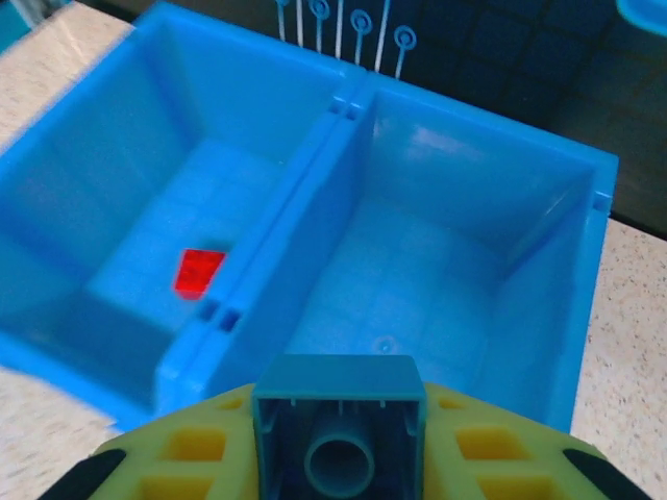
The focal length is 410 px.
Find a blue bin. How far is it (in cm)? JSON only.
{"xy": [599, 240], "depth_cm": 20.3}
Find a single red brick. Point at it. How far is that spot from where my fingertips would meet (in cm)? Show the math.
Where the fingertips would meet: at (341, 405), depth ~ 9.3 cm
Single red brick: at (199, 271), depth ~ 28.3 cm
Ahead = object depth - fingertip depth = 28.3 - 9.3 = 19.0 cm
Right of the fingertips ~ -9.5 cm
Down from the fingertips ~ -2.3 cm
Distance = sqrt(ahead**2 + right**2 + down**2) = sqrt(19.0**2 + (-9.5)**2 + (-2.3)**2) = 21.4 cm
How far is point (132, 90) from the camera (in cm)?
26.8
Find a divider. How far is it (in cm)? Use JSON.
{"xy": [297, 219], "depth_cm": 20.3}
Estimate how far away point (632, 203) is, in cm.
32.8
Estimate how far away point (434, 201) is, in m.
0.30
